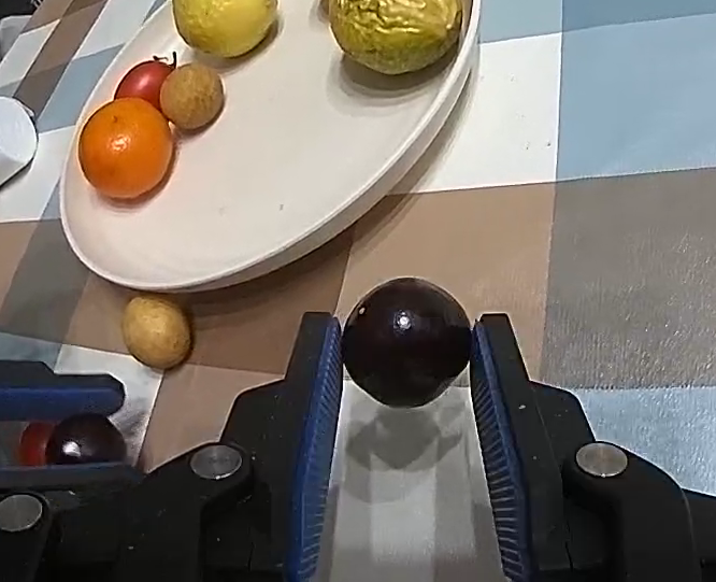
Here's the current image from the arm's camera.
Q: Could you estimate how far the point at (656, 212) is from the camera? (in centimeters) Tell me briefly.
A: Roughly 17.1 cm from the viewpoint.
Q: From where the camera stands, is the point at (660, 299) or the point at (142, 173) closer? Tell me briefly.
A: The point at (660, 299) is the nearer one.
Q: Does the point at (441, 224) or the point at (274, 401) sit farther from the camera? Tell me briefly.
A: Farther: the point at (441, 224)
